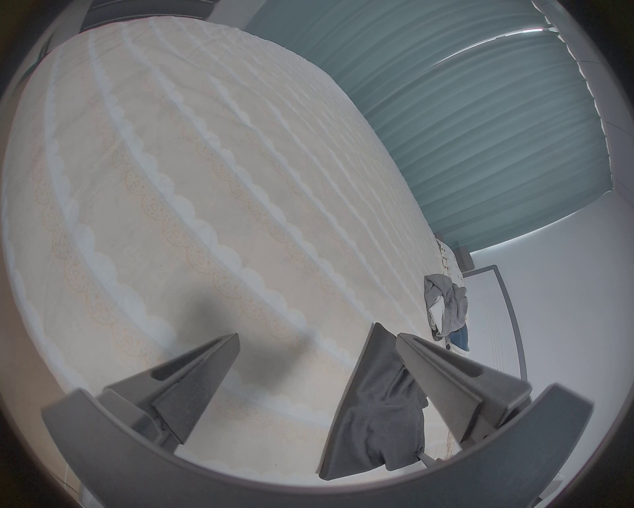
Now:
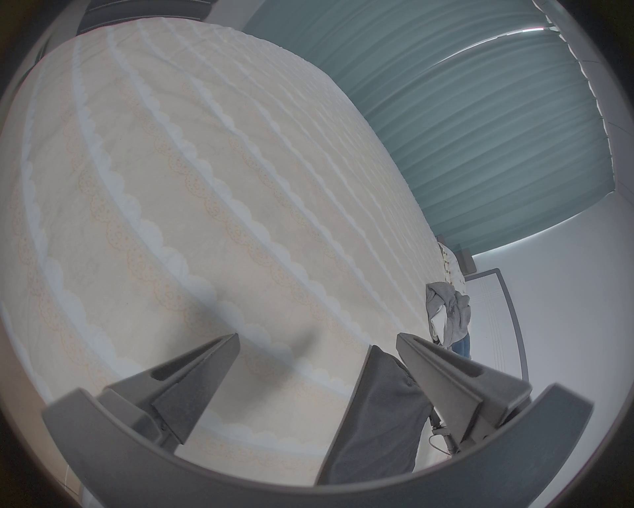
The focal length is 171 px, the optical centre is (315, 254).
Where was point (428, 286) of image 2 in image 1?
[426, 277]
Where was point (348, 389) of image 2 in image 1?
[354, 362]
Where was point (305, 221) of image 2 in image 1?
[314, 207]
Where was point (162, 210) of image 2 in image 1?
[194, 188]
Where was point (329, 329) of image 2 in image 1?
[336, 302]
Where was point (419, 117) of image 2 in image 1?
[418, 116]
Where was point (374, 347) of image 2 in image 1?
[377, 324]
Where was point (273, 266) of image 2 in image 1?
[289, 242]
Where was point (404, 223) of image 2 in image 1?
[402, 217]
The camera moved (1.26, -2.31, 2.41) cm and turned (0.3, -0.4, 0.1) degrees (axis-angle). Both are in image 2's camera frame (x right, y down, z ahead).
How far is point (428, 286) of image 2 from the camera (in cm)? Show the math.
Same point in image 1: (426, 277)
Lens distortion: too large to triangulate
Depth by eye ≈ 53.4 cm
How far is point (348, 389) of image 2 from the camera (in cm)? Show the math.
Same point in image 1: (354, 362)
Lens distortion: too large to triangulate
Depth by eye ≈ 17.4 cm
